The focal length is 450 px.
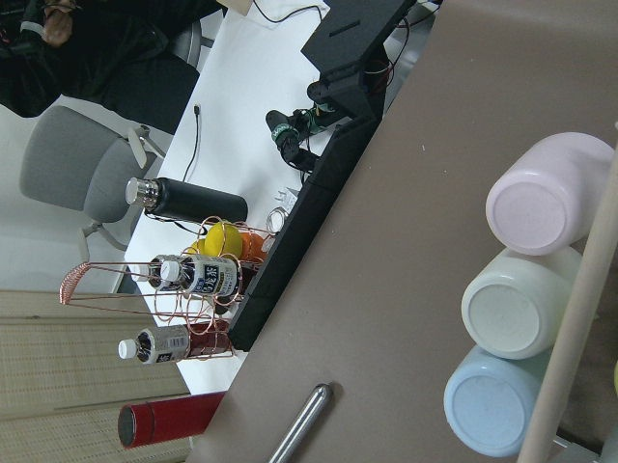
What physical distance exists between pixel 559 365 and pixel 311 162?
1.756ft

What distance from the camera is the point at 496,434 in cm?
27.5

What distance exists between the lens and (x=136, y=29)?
1.18 m

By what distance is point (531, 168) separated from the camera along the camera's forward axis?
276 mm

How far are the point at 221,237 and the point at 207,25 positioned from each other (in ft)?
2.90

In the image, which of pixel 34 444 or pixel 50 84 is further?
pixel 34 444

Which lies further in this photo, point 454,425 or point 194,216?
point 194,216

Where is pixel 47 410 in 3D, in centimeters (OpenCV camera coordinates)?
(-82.7, 55.8, 141.2)

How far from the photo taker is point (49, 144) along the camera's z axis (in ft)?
5.53

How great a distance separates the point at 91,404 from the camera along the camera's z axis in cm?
151.0

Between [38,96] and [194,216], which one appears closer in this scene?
[194,216]

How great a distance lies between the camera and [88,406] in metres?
1.50

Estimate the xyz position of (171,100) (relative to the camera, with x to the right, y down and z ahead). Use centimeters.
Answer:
(-37.4, -36.2, 121.8)

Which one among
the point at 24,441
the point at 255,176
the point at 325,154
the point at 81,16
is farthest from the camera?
the point at 24,441

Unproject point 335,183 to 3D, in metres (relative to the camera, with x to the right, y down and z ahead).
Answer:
(0.035, -0.067, 0.599)

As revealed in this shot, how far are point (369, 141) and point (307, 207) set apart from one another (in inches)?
4.69

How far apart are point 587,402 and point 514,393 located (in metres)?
0.16

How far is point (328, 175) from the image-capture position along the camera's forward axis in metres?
0.58

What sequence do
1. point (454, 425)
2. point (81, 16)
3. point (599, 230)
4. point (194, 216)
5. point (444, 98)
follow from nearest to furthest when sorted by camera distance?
point (599, 230) < point (454, 425) < point (444, 98) < point (194, 216) < point (81, 16)

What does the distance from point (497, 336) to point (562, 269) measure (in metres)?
0.06

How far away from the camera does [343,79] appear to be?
0.59 meters

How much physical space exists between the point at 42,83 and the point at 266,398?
1.06m

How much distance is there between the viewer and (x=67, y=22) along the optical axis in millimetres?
1125
